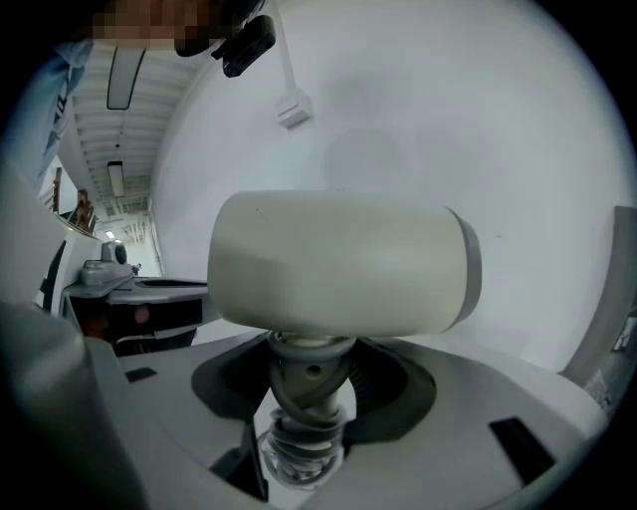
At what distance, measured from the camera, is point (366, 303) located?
0.179ft

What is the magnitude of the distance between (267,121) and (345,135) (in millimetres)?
283

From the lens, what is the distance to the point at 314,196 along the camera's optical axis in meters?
0.06

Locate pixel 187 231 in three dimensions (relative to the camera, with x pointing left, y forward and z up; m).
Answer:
(0.977, 0.912, 0.179)

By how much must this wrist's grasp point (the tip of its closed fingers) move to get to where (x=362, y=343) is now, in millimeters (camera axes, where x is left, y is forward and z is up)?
(-30, -36, 7)

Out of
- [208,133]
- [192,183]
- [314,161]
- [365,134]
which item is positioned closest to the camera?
[365,134]

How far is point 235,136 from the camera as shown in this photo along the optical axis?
45.0cm

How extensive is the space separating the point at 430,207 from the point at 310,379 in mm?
110

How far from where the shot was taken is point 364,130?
0.889ft

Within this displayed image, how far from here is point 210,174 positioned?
0.58 meters

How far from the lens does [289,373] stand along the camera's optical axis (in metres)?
0.07

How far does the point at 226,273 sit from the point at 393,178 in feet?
1.11

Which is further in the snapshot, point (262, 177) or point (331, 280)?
point (262, 177)

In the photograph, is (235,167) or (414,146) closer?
(414,146)

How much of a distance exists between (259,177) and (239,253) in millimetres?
488

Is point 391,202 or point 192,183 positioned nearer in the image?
point 391,202

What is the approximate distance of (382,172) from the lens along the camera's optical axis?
282mm

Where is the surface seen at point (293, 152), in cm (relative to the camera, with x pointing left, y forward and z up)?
(6.9, 36.4, 28.2)

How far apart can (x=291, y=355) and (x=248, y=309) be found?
0.03 meters

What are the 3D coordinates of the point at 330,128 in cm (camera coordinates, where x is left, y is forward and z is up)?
(-3.1, 30.2, 30.7)

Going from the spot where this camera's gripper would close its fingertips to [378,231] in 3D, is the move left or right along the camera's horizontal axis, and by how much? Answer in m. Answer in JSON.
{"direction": "right", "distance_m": 0.030}

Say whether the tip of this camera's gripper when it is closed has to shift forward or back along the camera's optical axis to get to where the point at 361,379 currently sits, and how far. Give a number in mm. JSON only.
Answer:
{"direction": "back", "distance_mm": 36}

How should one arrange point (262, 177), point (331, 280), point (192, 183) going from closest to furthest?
point (331, 280)
point (262, 177)
point (192, 183)

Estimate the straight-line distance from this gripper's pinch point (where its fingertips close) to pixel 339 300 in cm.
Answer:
6.5

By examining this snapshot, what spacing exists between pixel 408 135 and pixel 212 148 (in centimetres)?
79.0

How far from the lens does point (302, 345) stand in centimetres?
6.9

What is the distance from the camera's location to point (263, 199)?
0.208ft
